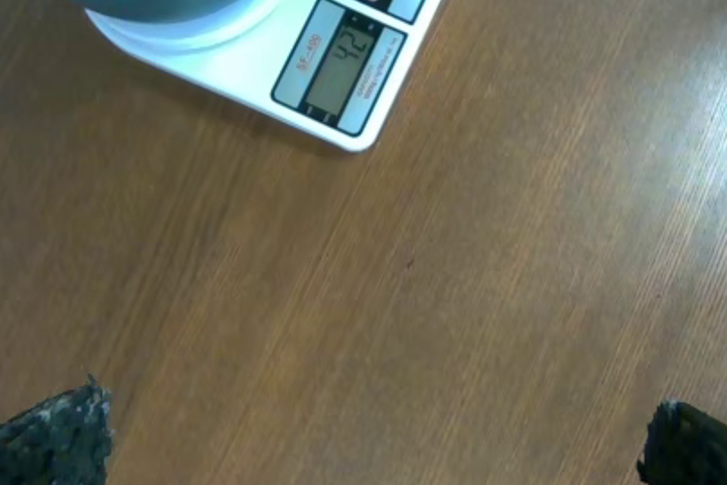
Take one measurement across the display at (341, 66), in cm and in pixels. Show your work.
True size ≈ 5.0 cm
Opposite edges: (322, 108), (359, 30)
Apparent size = √((359 - 322)² + (108 - 30)²) = 86 px
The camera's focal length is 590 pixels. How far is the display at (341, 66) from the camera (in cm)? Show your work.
Depth = focal length × true size / apparent size = 590 × 5.0 / 86 = 34.3 cm
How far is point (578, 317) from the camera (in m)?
0.317
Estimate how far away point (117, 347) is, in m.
0.332
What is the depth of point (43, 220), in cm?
34.8
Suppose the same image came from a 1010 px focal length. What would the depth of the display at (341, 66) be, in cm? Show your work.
Depth = focal length × true size / apparent size = 1010 × 5.0 / 86 = 58.7 cm
